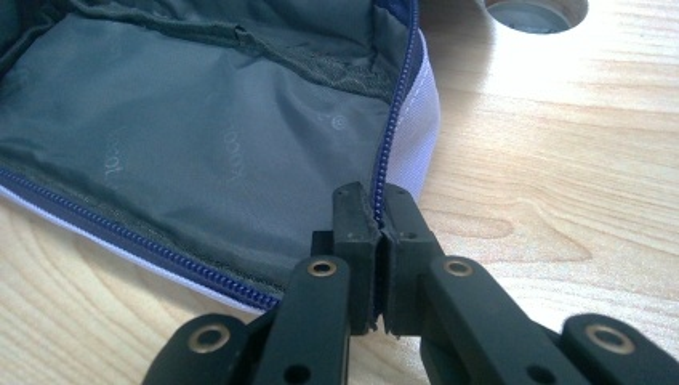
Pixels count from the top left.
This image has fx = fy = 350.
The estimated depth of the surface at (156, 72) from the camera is 173mm.
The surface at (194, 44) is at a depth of 181mm.
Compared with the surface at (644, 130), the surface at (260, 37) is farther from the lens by 36mm.
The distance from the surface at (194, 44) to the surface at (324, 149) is 103mm.
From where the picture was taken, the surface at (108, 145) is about 151mm away.
